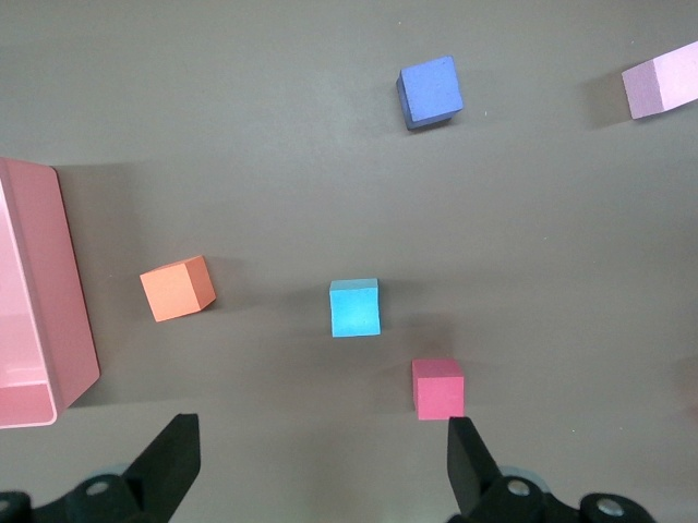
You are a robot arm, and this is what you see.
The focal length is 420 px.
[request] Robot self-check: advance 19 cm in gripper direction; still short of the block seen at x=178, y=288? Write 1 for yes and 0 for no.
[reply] 1
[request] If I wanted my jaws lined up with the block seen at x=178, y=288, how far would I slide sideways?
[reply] Roughly 203 mm to the left.
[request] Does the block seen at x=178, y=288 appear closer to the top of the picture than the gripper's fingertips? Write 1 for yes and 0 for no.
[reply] 1.
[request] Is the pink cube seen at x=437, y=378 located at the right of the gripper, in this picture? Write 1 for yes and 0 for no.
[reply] 1
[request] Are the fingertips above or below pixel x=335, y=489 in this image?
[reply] The fingertips appear above pixel x=335, y=489 in the image.
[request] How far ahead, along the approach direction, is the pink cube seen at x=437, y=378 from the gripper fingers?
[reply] The pink cube seen at x=437, y=378 is 353 mm ahead.
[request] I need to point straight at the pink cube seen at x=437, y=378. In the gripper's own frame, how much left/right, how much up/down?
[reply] Move 116 mm to the right and 109 mm down.
